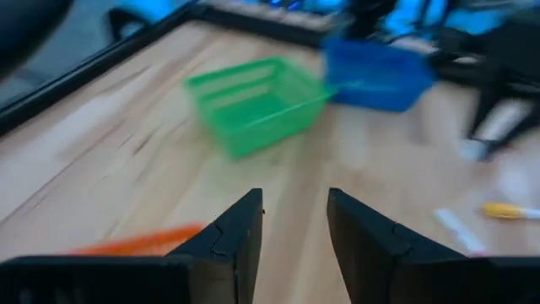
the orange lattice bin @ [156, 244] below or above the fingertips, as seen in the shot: Below
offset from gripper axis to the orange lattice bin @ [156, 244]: Left 9 centimeters / down 7 centimeters
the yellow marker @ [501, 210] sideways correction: Right 24 centimeters
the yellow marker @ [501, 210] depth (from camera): 29 centimeters
